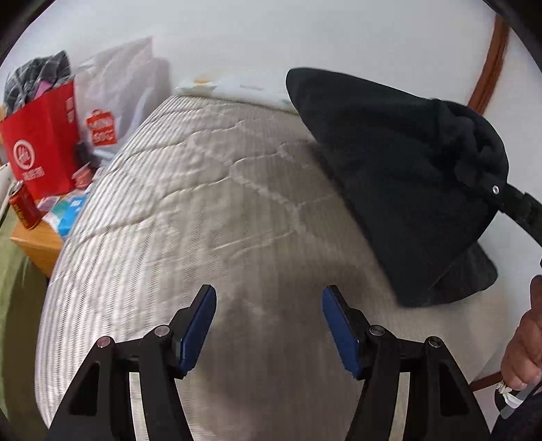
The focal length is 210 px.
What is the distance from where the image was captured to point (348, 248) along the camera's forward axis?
0.225 m

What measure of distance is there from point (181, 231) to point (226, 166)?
0.381 feet

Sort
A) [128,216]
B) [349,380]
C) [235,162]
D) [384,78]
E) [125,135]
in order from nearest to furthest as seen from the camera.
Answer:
[349,380] → [128,216] → [235,162] → [125,135] → [384,78]

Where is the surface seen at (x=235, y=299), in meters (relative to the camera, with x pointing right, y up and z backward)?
(-0.027, -0.061, -0.155)

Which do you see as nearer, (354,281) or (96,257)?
(96,257)

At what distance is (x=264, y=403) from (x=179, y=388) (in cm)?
5.9

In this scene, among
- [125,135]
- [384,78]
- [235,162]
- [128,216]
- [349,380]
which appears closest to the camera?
[349,380]

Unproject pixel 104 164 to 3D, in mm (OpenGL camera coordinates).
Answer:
(-415, 147, -398)

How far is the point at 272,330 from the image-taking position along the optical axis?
0.145 m

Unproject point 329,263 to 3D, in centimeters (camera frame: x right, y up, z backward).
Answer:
(5.8, -4.2, -20.3)

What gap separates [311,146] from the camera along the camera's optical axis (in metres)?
0.372

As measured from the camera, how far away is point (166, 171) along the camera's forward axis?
23.2 cm

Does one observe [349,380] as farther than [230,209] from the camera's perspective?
No

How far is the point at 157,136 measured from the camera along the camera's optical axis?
10.92 inches

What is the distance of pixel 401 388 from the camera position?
0.405 feet

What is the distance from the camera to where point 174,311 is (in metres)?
0.134

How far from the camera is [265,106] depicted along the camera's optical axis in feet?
1.497

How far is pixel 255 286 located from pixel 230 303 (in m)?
0.026

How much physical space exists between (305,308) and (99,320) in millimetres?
169

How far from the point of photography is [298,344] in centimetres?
14.2

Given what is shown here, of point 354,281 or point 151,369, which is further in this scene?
point 354,281

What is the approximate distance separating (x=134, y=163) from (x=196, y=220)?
0.434ft

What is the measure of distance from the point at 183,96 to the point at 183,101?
36mm
